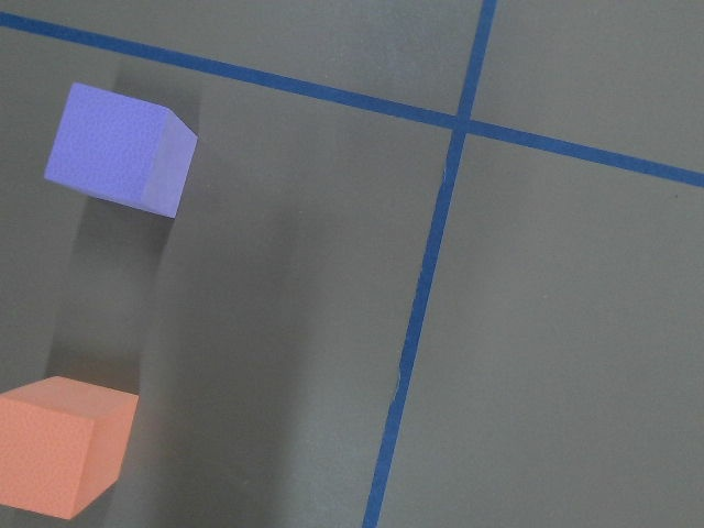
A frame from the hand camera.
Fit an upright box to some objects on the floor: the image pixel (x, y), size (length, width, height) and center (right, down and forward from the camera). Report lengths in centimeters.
- purple cube: [132, 152], [6.4, 6.2, 6.0], [-14.4, -6.9, 33.0] cm

